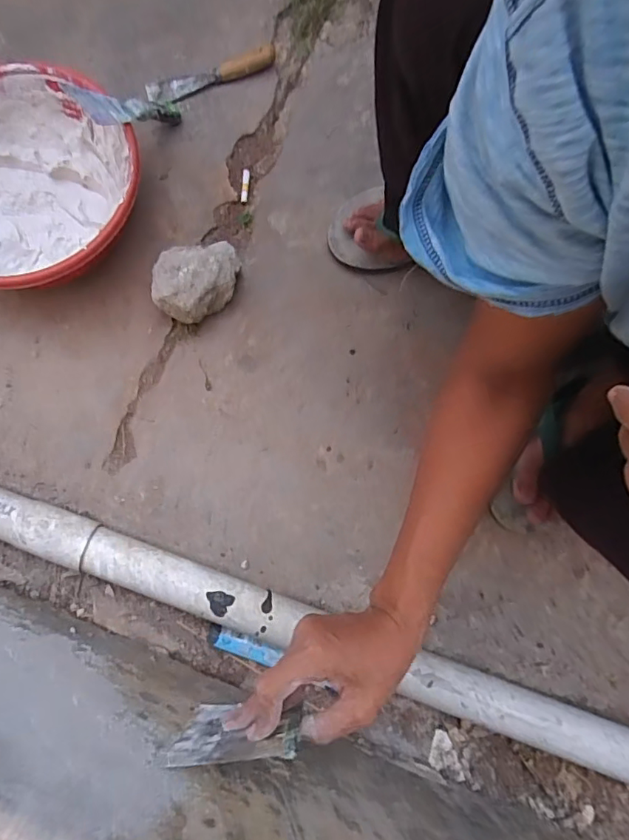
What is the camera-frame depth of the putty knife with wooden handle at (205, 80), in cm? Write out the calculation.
Edges: (147, 99), (276, 55)
Real span across the view ≈ 17.5 cm
Apparent span = √((276 − 147)² + (99 − 55)²) = 136 px
Focal length ≈ 510 px
Depth = focal length × real span ÷ apparent span = 510 × 17.5 ÷ 136 = 65.6 cm
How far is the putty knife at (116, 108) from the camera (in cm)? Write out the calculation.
Edges: (57, 89), (180, 116)
Real span across the view ≈ 14.1 cm
Apparent span = √((180 − 57)² + (116 − 89)²) = 126 px
Depth = focal length × real span ÷ apparent span = 510 × 14.1 ÷ 126 = 57.1 cm
